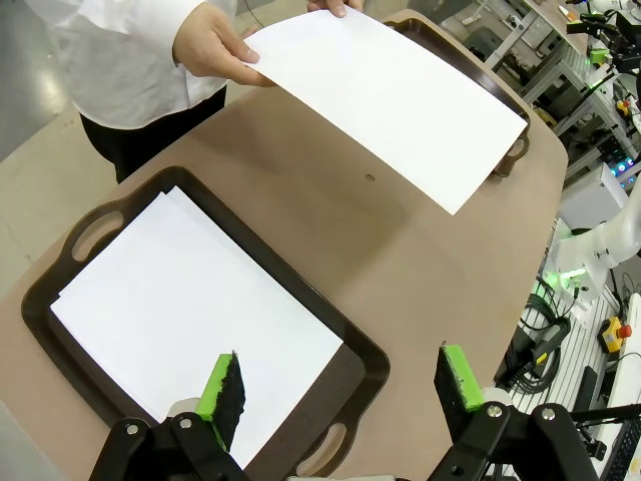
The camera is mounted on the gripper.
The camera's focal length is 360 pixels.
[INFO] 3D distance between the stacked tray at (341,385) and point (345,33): 418 mm
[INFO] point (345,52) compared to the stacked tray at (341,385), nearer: Point (345,52)
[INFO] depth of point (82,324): 357 mm
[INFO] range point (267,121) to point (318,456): 480 mm
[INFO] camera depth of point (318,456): 395 mm
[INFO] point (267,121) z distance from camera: 530 mm
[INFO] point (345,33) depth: 346 mm
